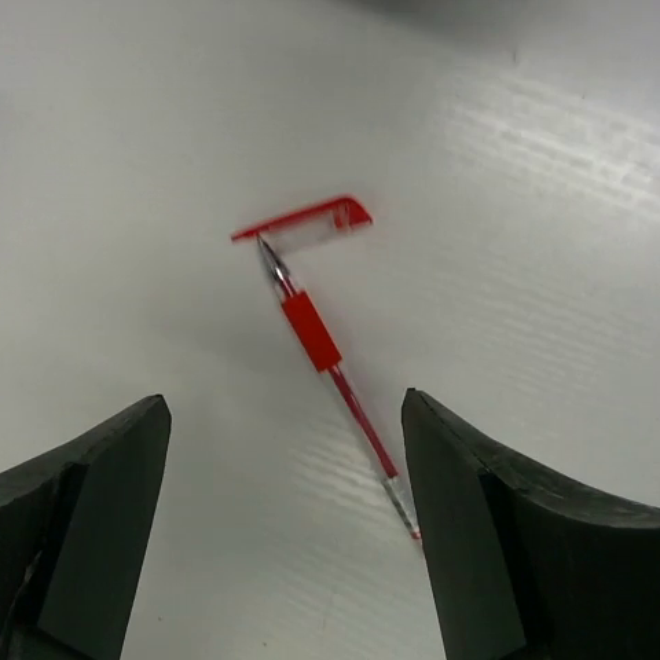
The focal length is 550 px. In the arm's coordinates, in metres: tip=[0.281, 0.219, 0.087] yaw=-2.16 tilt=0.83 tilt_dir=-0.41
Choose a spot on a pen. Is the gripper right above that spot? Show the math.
Pen: at (299, 310)
Going straight down, the gripper lands at: (321, 373)
Gap right in the picture ≈ -0.008 m
Gap up in the picture ≈ 0.025 m
Picture right, in the arm's axes = (cos(yaw), sin(yaw)) = (cos(-2.16), sin(-2.16)) = (-0.556, -0.831)
Picture up, in the arm's axes = (-sin(yaw), cos(yaw)) = (0.831, -0.556)
Move = gap right · picture right + gap up · picture up = -0.008 · (-0.556, -0.831) + 0.025 · (0.831, -0.556) = (0.025, -0.007) m
Goal = tip + move = (0.281, 0.219) + (0.025, -0.007) = (0.306, 0.212) m
Distance to move = √(0.025² + (-0.007)²) = 0.026 m
Lined up (within 0.02 m)? 0.026 ≥ 0.02, so no
